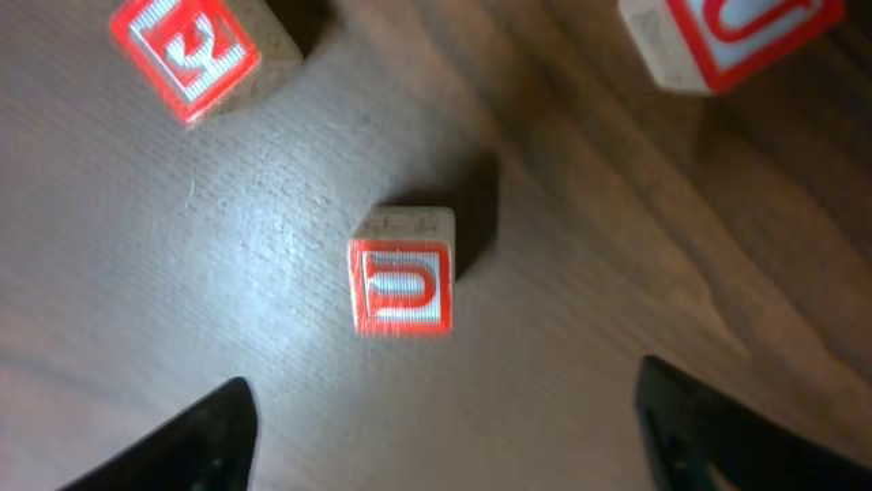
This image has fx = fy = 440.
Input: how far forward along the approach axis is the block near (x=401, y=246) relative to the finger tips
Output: 4.1 centimetres.
